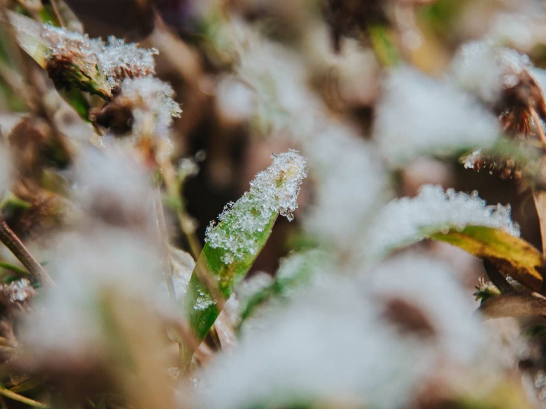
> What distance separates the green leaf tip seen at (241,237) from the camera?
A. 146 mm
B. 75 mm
B
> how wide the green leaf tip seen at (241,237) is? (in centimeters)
0.7 cm
